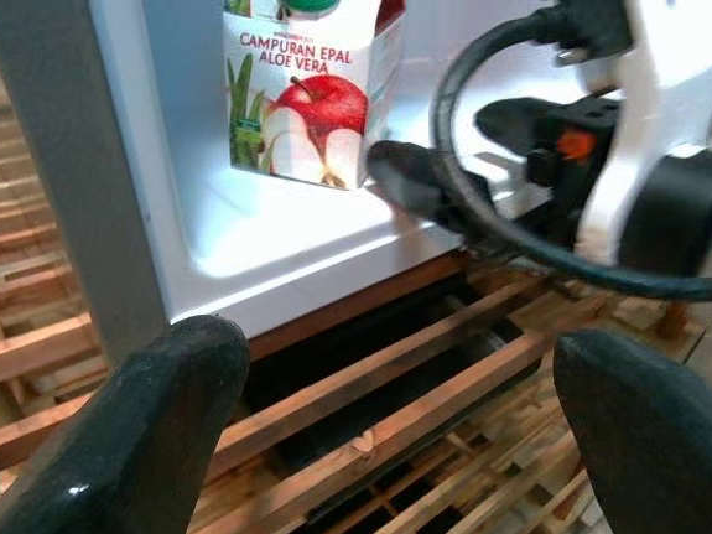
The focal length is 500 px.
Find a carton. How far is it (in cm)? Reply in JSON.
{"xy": [308, 62], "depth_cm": 21.6}
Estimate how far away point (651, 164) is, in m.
0.151
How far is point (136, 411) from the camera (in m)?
0.063
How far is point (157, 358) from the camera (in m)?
0.073
